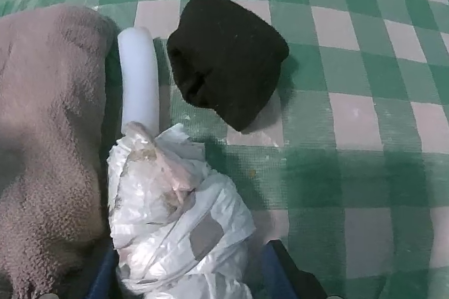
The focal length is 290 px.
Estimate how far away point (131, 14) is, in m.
0.171
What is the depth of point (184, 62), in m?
0.124
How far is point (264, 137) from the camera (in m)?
0.144
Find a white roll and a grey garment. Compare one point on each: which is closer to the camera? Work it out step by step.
White roll: at (139, 66), depth ≈ 14.7 cm
Grey garment: at (21, 215), depth ≈ 9.3 cm
Depths: 9.3 < 14.7
Closer: grey garment
